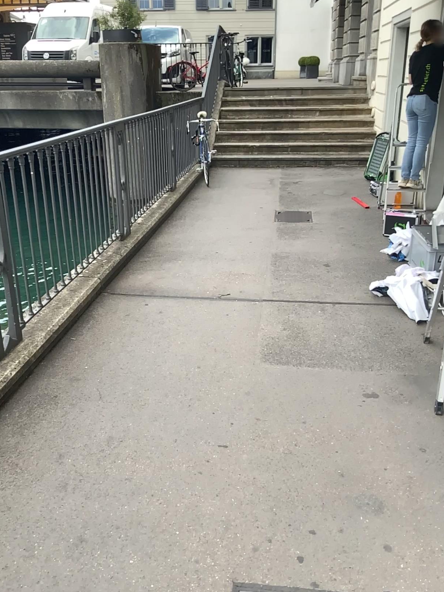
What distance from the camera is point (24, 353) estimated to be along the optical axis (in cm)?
308

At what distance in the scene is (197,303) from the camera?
13.4ft

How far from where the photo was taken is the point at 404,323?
378 cm

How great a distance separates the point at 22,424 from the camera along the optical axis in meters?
2.67

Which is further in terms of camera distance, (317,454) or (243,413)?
(243,413)

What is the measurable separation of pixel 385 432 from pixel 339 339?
3.22ft

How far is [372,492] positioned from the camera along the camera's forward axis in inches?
89.6

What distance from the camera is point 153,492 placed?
226 cm

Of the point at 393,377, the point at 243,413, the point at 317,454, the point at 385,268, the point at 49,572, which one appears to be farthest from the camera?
the point at 385,268

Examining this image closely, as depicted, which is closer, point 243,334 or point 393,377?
point 393,377

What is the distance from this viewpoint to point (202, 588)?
1863 mm

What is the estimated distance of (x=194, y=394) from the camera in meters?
2.95

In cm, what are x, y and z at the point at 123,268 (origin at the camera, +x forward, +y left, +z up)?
(477, 81, 23)

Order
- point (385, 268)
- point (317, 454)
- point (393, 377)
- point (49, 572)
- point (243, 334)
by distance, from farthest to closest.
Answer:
point (385, 268)
point (243, 334)
point (393, 377)
point (317, 454)
point (49, 572)

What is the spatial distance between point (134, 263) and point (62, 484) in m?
2.77

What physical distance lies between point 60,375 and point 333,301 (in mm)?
1994

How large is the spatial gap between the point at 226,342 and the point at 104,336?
76cm

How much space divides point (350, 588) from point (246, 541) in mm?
376

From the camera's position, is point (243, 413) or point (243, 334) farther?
point (243, 334)

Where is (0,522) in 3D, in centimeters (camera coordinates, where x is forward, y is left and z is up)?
(210, 81, -83)

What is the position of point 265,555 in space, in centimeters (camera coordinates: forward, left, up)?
(199, -15, -89)

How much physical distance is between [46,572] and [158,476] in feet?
1.93

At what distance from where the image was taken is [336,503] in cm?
222
